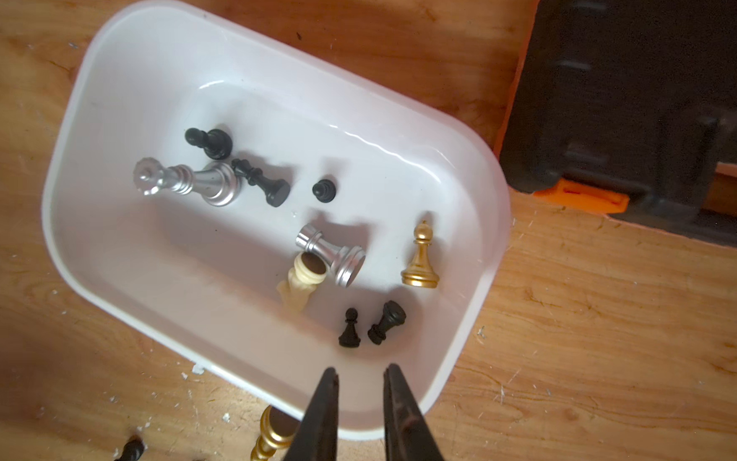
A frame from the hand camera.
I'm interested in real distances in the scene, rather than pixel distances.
Prompt: What's the distance between the spot at <135, 200> and the spot at <82, 419>?
Response: about 195mm

Prompt: Given the spot at <82, 419> and the spot at <99, 80>, return the one farther from the camera.
Response: the spot at <82, 419>

Prompt: Tell me the distance from the viewpoint to the spot at <421, 35>.
Response: about 195mm

Prompt: What's nearer the camera in this picture, the spot at <399, 297> or the spot at <664, 169>?
Response: the spot at <664, 169>

Prompt: Farther one, the spot at <135, 200> or the spot at <92, 216>?
Response: the spot at <135, 200>

Prompt: I want to know how far the spot at <92, 216> is from the spot at <421, 35>.
Response: about 249mm

Prompt: Calculate the distance from the spot at <664, 169> to the spot at <399, 297>.
Response: about 155mm

